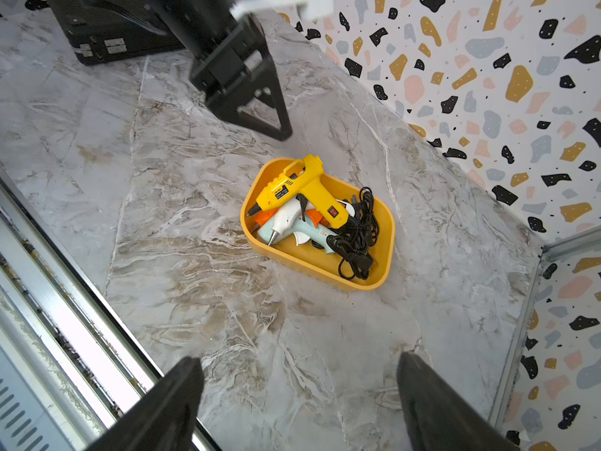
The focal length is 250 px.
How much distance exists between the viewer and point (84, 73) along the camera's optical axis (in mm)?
480

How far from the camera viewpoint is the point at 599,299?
1.526ft

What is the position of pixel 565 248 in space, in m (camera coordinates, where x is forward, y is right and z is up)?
(0.584, 0.617, -0.050)

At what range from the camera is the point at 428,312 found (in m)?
0.448

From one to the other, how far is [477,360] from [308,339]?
0.997 feet

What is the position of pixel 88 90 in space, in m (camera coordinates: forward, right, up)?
(0.468, -0.393, 0.234)

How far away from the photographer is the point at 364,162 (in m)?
0.560

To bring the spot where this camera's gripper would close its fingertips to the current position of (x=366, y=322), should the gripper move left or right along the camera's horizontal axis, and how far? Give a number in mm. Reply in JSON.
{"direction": "right", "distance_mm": 107}

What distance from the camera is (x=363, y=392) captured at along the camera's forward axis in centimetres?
37.2

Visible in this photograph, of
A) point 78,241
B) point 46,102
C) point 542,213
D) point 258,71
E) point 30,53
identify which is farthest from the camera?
point 542,213

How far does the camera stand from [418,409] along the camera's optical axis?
0.269 feet

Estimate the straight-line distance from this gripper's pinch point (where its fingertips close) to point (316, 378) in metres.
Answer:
0.311

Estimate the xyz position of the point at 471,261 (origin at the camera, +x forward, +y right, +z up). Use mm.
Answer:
(519, 353, -68)

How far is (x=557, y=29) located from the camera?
0.427 meters

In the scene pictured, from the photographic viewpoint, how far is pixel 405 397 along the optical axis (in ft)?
0.300

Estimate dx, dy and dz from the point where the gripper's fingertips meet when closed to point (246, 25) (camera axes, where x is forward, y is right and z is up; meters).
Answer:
(0.109, -0.045, 0.202)

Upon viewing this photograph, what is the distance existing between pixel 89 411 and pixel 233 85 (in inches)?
14.65

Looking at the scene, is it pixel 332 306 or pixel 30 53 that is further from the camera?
pixel 30 53

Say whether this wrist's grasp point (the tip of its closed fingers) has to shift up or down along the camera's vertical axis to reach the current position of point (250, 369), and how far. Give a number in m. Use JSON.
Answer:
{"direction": "down", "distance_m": 0.135}

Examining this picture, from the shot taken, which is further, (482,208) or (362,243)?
(482,208)

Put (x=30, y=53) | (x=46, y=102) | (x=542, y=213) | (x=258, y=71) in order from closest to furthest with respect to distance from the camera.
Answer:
(x=258, y=71)
(x=46, y=102)
(x=30, y=53)
(x=542, y=213)

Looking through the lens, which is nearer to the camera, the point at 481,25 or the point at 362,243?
the point at 362,243

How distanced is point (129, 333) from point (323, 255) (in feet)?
0.984

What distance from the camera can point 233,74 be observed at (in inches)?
8.46

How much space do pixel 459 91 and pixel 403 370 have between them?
65.9 centimetres

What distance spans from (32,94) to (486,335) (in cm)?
89.6

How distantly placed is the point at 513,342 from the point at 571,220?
0.313m
